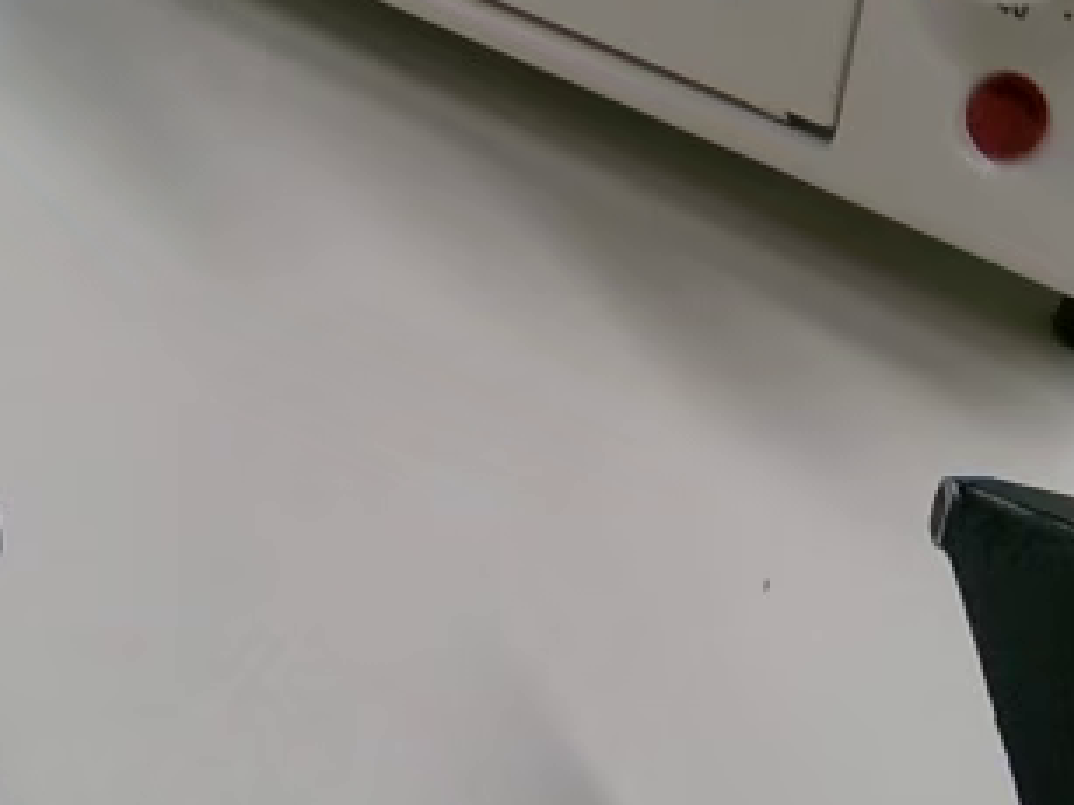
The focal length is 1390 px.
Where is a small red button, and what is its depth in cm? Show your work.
Pixel: (1005, 117)
Edge pixels: (1007, 75), (1007, 162)
Span in pixels = 162 − 75 = 87 px
Actual span ≈ 1.3 cm
Distance = focal length × actual span ÷ span in pixels = 1390 × 1.3 ÷ 87 = 20.8 cm
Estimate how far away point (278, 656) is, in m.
0.174
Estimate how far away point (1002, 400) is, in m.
0.224
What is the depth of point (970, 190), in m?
0.216
